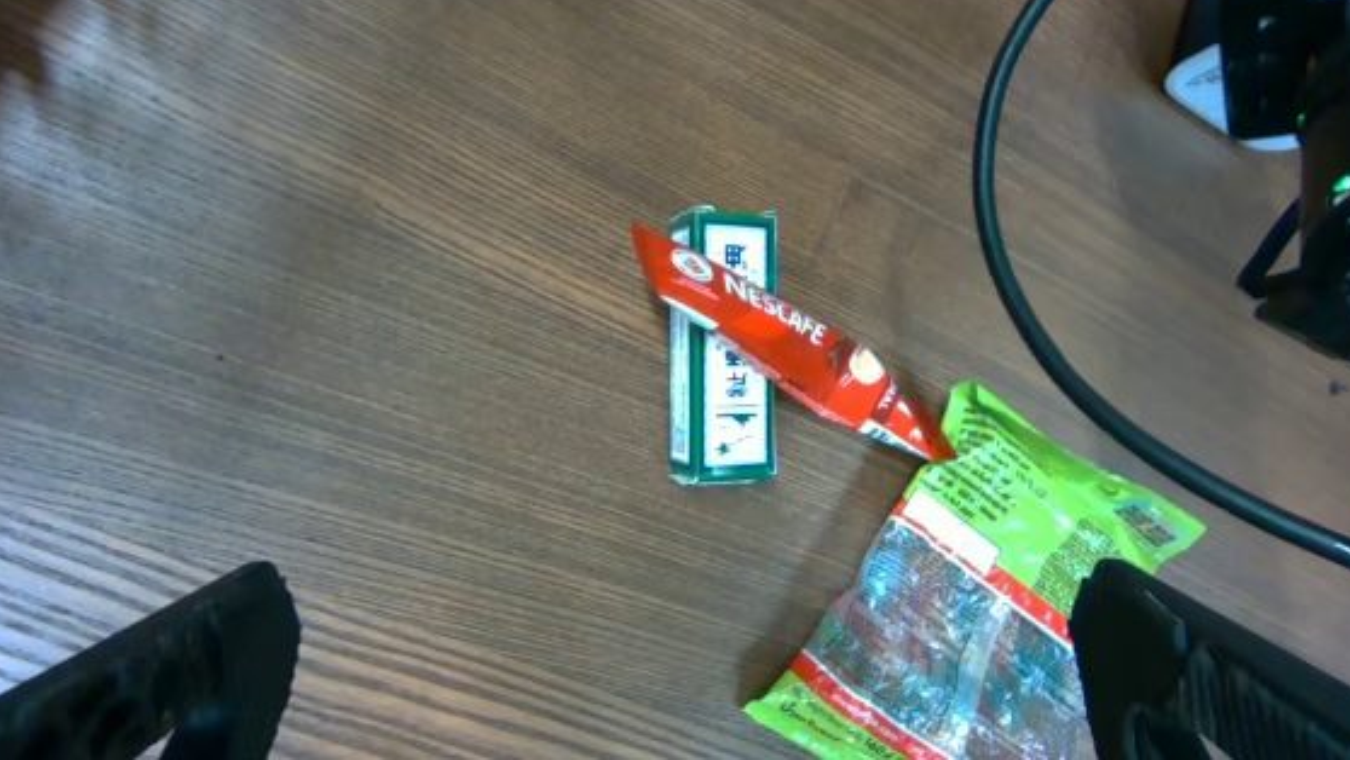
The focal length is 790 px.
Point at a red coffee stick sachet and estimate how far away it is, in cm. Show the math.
Location: (814, 361)
Edges: (771, 378), (807, 315)
Apparent size = sqrt((807 - 771)^2 + (378 - 315)^2) = 73 px
Real size: about 2.6 cm
Depth = focal length * real size / apparent size = 790 * 2.6 / 73 = 28.1 cm
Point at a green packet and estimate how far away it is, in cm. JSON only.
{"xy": [932, 674], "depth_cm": 30.7}
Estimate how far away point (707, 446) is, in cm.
26.9
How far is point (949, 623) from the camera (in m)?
0.31
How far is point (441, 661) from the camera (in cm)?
26.6
